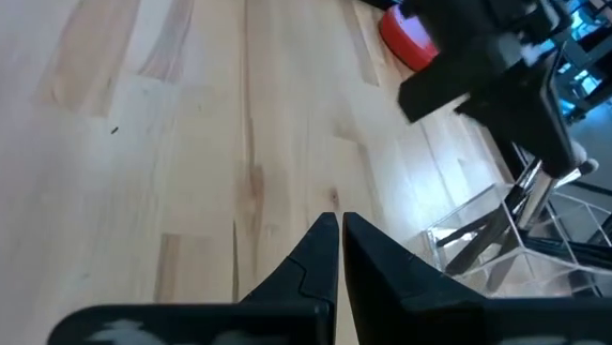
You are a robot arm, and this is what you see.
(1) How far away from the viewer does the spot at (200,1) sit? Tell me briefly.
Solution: From where the picture was taken, the spot at (200,1) is about 35.3 cm away.
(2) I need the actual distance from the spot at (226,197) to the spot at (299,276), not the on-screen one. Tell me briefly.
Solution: The distance of the spot at (226,197) from the spot at (299,276) is about 18.5 cm.
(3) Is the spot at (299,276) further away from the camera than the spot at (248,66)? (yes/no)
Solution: no
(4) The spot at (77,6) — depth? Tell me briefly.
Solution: Along the camera's viewing axis, the spot at (77,6) is 27.8 cm out.
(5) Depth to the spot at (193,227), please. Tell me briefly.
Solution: From the lens, the spot at (193,227) is about 22.2 cm away.
